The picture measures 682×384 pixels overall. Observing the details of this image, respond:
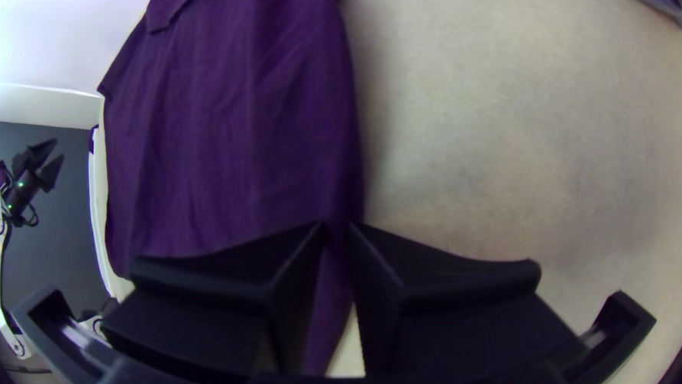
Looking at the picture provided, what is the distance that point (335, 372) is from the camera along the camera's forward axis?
12.9 centimetres

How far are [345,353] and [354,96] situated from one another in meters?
0.13

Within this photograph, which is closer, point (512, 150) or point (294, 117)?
point (512, 150)

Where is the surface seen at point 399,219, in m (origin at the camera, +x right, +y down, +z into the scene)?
(0.025, 0.012, 0.109)

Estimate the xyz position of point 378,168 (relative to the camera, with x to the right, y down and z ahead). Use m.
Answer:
(0.016, -0.010, 0.112)

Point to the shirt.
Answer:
[237, 135]

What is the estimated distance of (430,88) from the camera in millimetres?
98

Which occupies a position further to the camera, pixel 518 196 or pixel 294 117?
pixel 294 117

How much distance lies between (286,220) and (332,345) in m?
0.07

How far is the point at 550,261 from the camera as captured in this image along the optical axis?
78 millimetres

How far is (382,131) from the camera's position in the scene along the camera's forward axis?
0.360 feet

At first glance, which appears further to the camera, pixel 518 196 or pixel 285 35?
pixel 285 35

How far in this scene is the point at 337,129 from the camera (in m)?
0.11

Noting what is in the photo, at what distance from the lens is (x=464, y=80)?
90mm

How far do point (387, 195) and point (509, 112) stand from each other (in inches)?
2.43

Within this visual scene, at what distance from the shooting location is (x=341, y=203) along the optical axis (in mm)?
113

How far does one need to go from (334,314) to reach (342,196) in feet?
0.20

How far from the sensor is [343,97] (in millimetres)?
110
